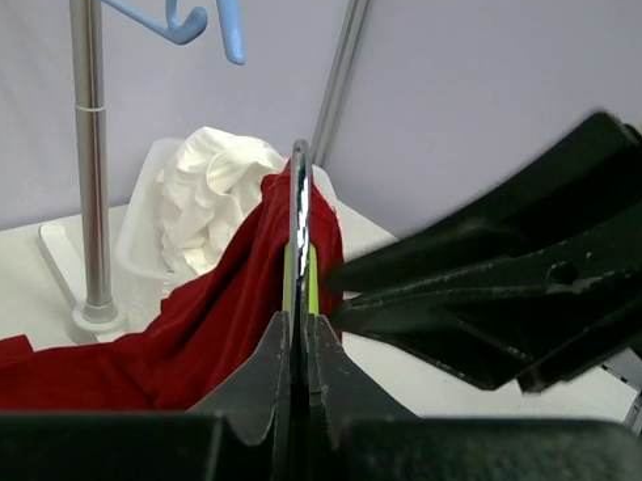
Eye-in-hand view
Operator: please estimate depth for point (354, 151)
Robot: 102.6 cm
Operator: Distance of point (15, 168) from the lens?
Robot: 62.8 cm
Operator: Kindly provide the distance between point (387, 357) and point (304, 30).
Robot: 56.4 cm
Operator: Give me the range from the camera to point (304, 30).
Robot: 87.4 cm
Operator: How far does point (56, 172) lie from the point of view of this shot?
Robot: 67.1 cm
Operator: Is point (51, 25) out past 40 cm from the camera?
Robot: yes
